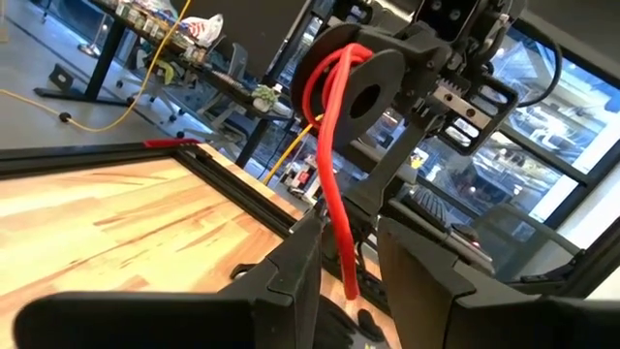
### Roughly how far is the surface at x=61, y=55 from the surface at x=533, y=175 in the actual scene (m)?
Approx. 4.876 m.

### Estimate the depth separation of the surface at x=533, y=175 relative to the surface at x=415, y=255. (in m)
Approx. 3.177 m.

### Which one is farther, camera-wise: the surface at x=61, y=55 or the surface at x=434, y=303?
The surface at x=61, y=55.

